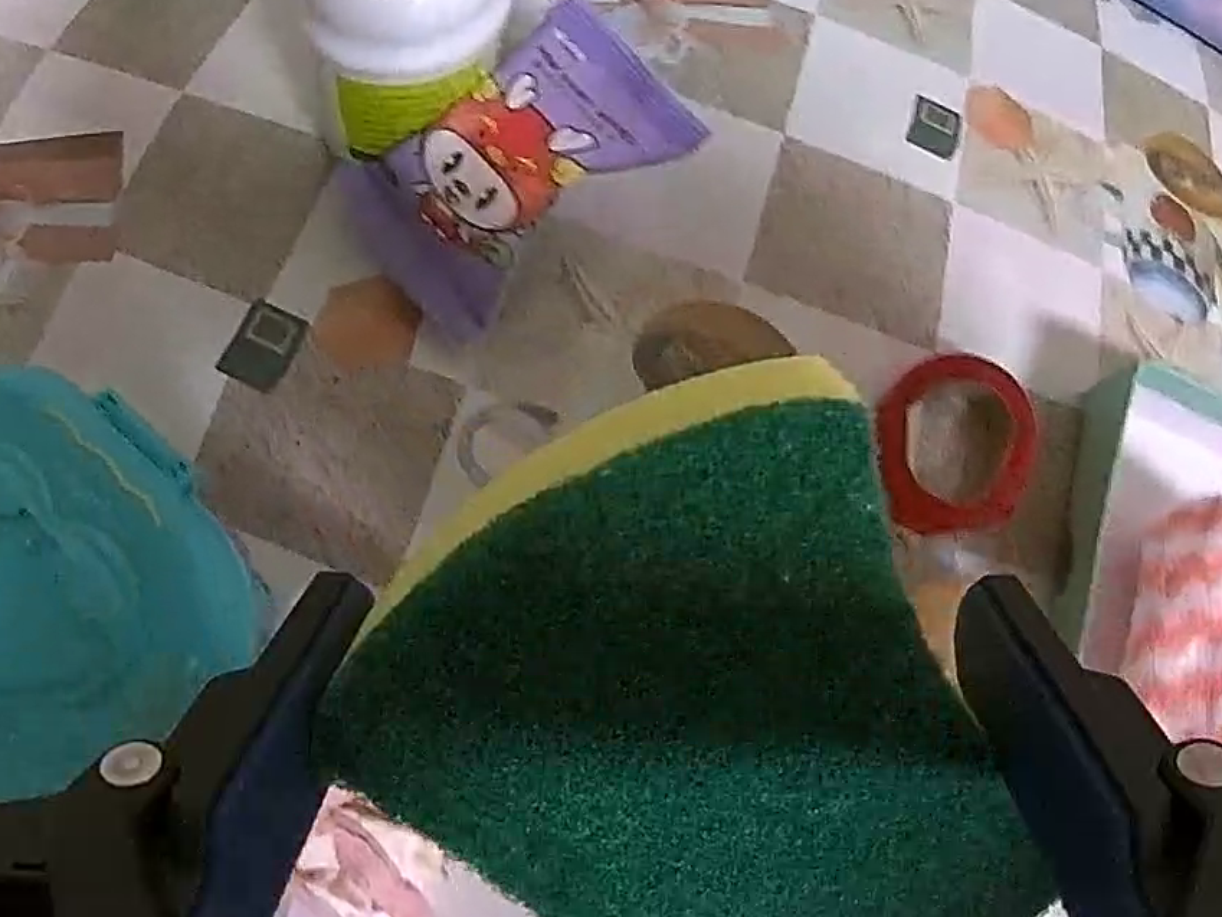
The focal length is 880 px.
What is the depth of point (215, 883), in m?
0.061
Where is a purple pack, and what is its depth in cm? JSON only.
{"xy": [444, 210], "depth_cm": 23.2}
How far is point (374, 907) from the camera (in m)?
0.171
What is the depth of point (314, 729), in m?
0.087
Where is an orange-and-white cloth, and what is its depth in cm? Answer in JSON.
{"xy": [1219, 586], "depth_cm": 21.5}
